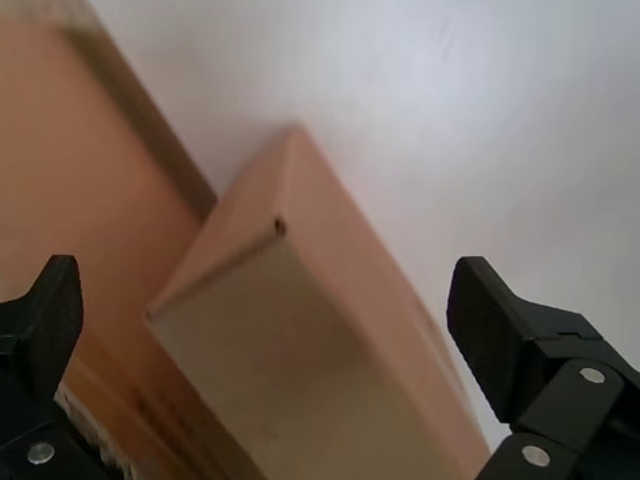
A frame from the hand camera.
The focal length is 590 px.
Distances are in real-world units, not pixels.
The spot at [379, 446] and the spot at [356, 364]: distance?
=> In the real scene, the spot at [379, 446] and the spot at [356, 364] are separated by 0.032 m, point to point.
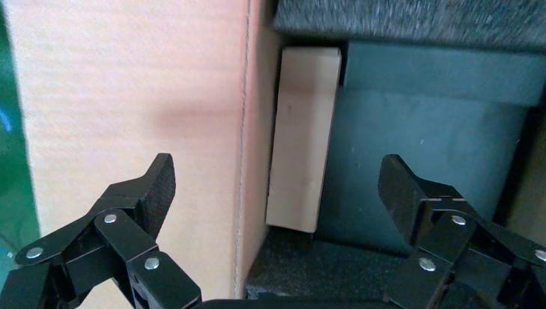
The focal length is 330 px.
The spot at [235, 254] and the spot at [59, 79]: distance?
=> In the real scene, the spot at [235, 254] and the spot at [59, 79] are separated by 0.200 m, point to point.
